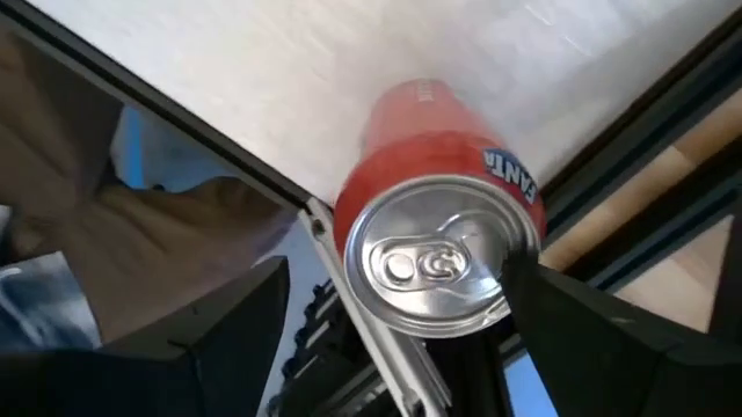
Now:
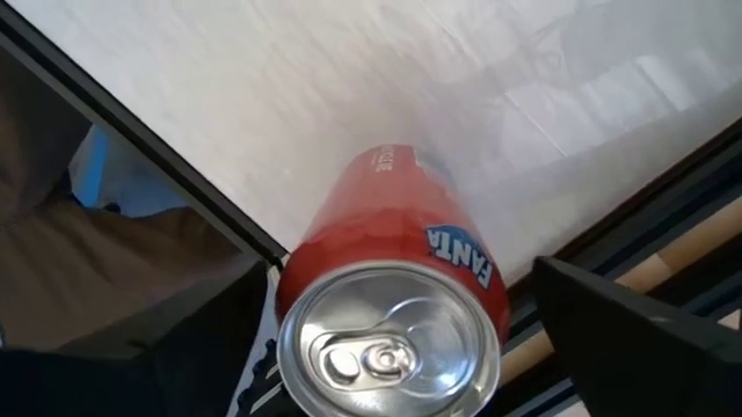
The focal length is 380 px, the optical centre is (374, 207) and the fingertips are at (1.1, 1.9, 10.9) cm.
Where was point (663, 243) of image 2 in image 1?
[676, 137]
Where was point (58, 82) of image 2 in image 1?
[83, 68]
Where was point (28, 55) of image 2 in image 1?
[50, 43]
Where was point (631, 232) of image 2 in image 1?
[643, 129]
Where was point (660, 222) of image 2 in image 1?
[670, 116]
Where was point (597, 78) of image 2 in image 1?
out of view
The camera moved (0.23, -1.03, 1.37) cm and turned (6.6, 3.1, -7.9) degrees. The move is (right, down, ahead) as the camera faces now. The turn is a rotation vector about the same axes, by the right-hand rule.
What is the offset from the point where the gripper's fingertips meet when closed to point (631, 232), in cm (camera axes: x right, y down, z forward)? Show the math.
Match in image 1: (643, 129)
Lens distortion: small
With the camera's turn undone = (643, 129) rotated by (-6.6, -3.1, 7.9) degrees = (615, 210)
Shift in y = 210 - 232 = -22 px
Pixels from centre = 210 - 207 = 3 px
Depth = (focal length * move down - pixels from centre * move ahead) / shift = (380 * (-1.03) - 3 * 1.37) / (-22) = (-391.4 - 4.11) / (-22) = -395.51 / (-22) = 18.0 cm
Right of the camera = (x - centre x) * depth / focal length = (631 - 374) * 18.0 / 380 = 12.2 cm
Down from the camera = (y - centre y) * depth / focal length = (232 - 207) * 18.0 / 380 = 1.2 cm
From the fingertips = (right, down, depth) - fingertips = (12.2, 1.2, 18.0) - (1.1, 1.9, 10.9) = (11.1, -0.7, 7.1) cm
If I closed now, would that point be between the fingertips? no
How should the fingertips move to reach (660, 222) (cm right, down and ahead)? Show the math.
Match in image 1: (670, 116)
Lens distortion: small, but there's too little parallax to triangulate reliably
Estimated depth: about 18.5 cm
Right of the camera: about 14.1 cm
Down from the camera: about 0.7 cm
From the fingertips = (right, down, depth) - fingertips = (14.1, 0.7, 18.5) - (1.1, 1.9, 10.9) = (13.0, -1.2, 7.6) cm
If I closed now, would that point be between the fingertips? no
